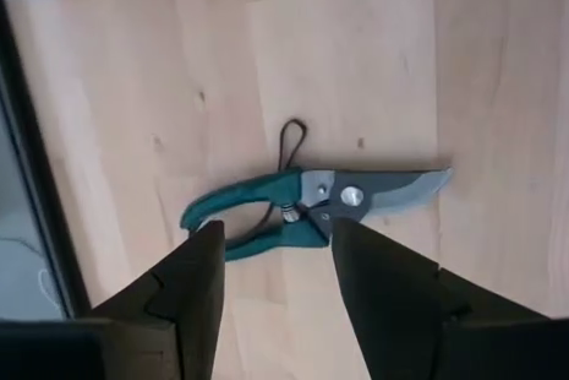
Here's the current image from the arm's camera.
Is the gripper pointing at the teal-handled steel pruners at (315, 201) tightly enough, meaning within 3 centimetres?
no

How far is it, along the gripper's heading, from the fingertips to the teal-handled steel pruners at (315, 201)? Reply in plain English.
The approach depth from the fingertips to the teal-handled steel pruners at (315, 201) is about 10.7 centimetres.

